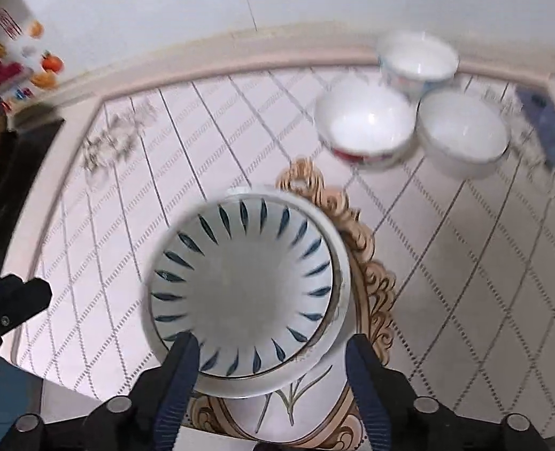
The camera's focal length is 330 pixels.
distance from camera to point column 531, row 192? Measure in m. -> It's about 0.322 metres away.
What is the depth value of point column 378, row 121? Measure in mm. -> 398 millimetres.
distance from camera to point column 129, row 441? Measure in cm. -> I'd estimate 6.2 centimetres.
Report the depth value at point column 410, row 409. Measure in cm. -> Somewhere near 7.0 centimetres.
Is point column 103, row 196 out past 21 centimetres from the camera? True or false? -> True
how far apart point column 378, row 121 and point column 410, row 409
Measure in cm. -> Around 38.6 centimetres.
